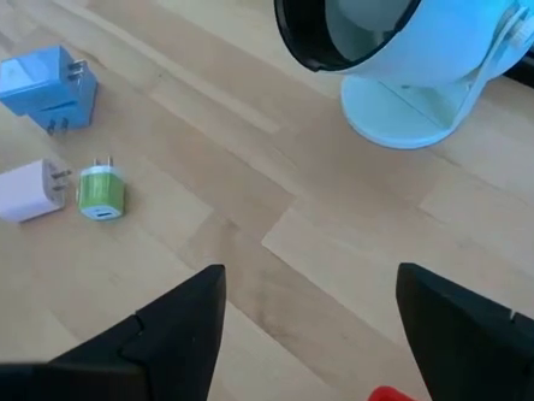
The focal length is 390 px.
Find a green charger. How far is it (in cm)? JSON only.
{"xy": [101, 182], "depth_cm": 30.5}
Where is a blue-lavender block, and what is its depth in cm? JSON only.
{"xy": [36, 78], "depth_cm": 31.9}
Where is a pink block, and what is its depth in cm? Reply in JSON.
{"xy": [29, 194], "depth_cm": 31.2}
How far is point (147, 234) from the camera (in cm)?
31.3
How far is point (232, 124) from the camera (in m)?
0.35
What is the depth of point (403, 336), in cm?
26.0
